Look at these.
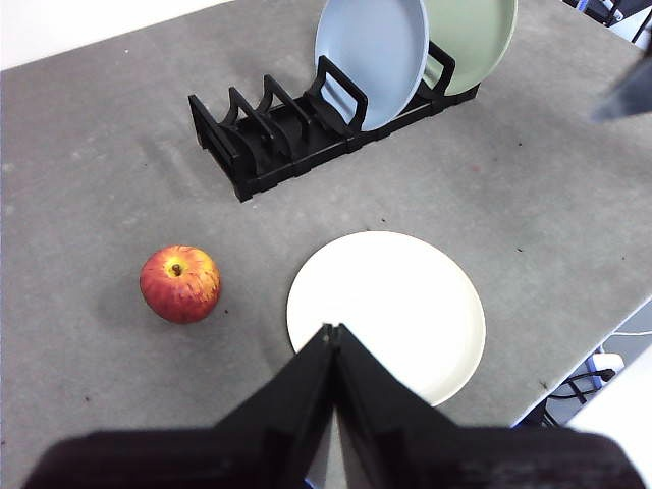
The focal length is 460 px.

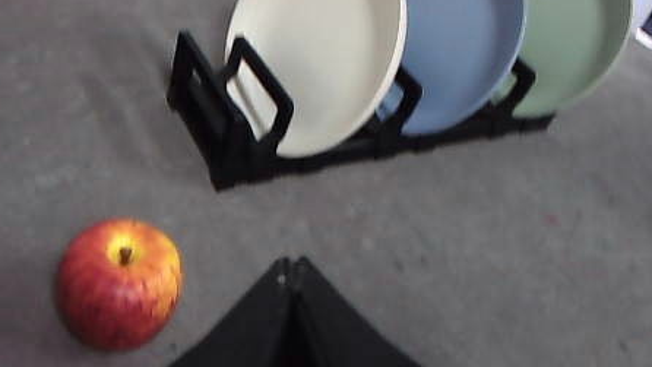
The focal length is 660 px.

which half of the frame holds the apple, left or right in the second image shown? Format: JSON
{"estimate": "left"}
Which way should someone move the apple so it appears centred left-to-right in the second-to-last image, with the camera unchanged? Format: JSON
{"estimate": "right"}
